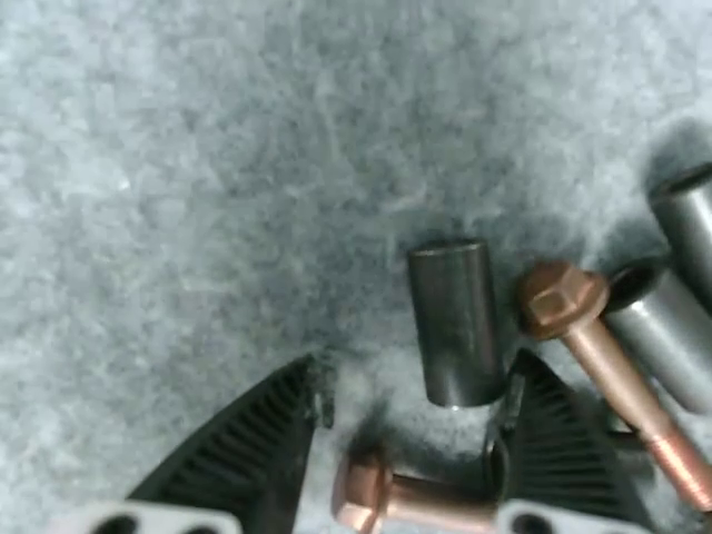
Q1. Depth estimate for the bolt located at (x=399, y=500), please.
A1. About 107 mm

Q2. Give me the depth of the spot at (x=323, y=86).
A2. About 100 mm

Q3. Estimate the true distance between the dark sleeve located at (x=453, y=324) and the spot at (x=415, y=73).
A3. About 50 mm

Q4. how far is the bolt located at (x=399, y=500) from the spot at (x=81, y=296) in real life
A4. About 80 mm

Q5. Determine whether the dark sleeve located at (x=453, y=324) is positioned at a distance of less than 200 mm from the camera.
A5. Yes

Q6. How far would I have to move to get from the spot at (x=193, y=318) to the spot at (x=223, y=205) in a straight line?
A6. About 25 mm

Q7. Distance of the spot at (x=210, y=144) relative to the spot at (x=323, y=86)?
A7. About 25 mm

